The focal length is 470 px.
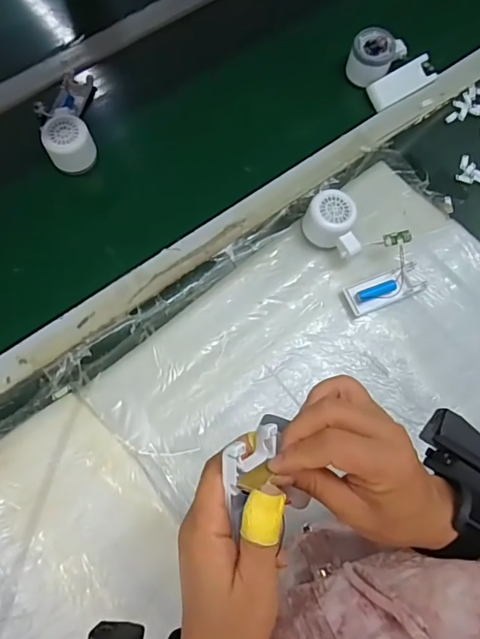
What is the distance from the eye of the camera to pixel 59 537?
493 millimetres

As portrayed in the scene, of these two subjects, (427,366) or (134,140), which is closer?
(427,366)

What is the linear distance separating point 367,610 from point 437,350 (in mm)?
361

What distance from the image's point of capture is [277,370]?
1.848 ft

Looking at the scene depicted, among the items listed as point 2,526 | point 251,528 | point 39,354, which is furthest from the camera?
point 39,354

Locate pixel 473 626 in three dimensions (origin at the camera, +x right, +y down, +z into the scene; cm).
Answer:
(11.9, 15.7, 24.2)

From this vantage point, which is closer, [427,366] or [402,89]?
[427,366]

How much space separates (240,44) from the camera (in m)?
0.71

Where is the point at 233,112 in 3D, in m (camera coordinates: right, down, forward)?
(-0.009, -0.295, 0.676)

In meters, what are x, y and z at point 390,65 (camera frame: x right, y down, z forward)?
(0.209, -0.353, 0.659)

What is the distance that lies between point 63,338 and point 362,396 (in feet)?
1.25

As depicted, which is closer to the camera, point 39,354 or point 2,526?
point 2,526

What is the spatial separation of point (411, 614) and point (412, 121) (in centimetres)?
62.3

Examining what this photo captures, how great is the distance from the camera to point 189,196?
2.120 feet

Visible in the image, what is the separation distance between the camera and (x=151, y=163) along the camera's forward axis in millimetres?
657

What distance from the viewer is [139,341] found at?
1.863 ft

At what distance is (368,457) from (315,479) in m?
0.04

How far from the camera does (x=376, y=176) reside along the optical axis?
0.64m

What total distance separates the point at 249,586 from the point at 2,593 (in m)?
0.35

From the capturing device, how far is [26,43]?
2.743 feet

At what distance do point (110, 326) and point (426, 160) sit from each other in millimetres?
480

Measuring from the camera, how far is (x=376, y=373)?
56.1 centimetres

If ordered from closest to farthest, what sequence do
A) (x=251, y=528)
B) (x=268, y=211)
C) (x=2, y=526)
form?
(x=251, y=528) < (x=2, y=526) < (x=268, y=211)
